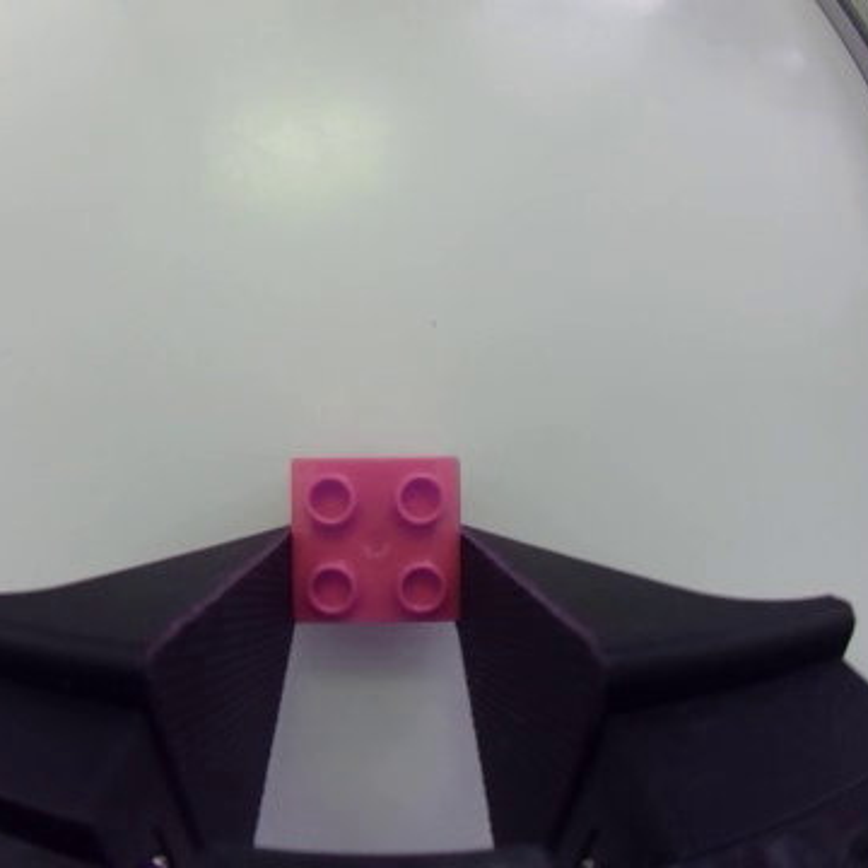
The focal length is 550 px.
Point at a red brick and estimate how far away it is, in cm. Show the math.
Position in the image: (377, 536)
Opposite edges: (374, 459), (374, 620)
Apparent size = 620 - 459 = 161 px
Physical size ~ 3.0 cm
Distance from the camera = focal length * physical size / apparent size = 550 * 3.0 / 161 = 10.2 cm
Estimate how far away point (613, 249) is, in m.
0.142
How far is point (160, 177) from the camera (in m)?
0.137
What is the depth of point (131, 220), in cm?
13.4
